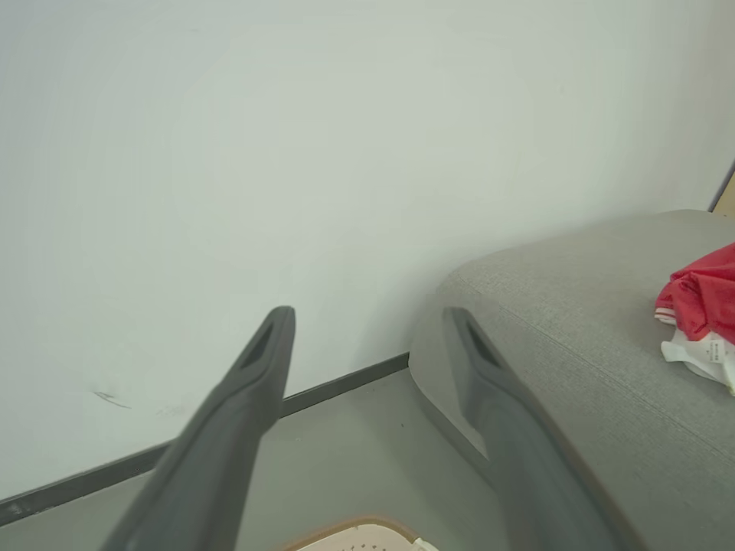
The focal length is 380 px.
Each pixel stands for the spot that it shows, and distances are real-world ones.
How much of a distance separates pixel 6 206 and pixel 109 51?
0.590 feet

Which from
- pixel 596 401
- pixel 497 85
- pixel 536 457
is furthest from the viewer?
pixel 497 85

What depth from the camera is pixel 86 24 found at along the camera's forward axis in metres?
0.319

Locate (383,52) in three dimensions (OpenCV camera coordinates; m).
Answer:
(0.020, -0.287, 0.470)

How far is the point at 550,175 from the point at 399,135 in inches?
16.84

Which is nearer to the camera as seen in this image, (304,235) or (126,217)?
(126,217)

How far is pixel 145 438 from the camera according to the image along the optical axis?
1.913 feet

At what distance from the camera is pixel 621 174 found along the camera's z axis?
3.157ft

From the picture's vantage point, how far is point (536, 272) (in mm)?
543

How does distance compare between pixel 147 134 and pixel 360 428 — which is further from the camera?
pixel 360 428

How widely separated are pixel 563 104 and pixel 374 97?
43.0 centimetres

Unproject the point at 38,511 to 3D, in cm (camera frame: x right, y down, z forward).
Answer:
(-47.8, 34.4, 53.3)

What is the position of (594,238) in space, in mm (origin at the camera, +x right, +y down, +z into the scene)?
(414, -68, 669)

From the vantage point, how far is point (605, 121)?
801 millimetres

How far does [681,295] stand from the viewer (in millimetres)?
388

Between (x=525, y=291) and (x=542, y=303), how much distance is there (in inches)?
1.20

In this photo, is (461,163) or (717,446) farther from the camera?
(461,163)

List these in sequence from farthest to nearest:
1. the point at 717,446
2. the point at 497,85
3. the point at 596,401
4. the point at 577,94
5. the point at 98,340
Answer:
the point at 577,94
the point at 497,85
the point at 98,340
the point at 596,401
the point at 717,446

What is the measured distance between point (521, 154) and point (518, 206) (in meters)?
0.121

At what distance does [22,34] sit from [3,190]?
143 millimetres

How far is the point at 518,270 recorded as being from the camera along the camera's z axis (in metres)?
0.555

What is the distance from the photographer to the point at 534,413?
0.068m

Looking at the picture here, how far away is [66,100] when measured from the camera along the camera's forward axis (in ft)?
1.113
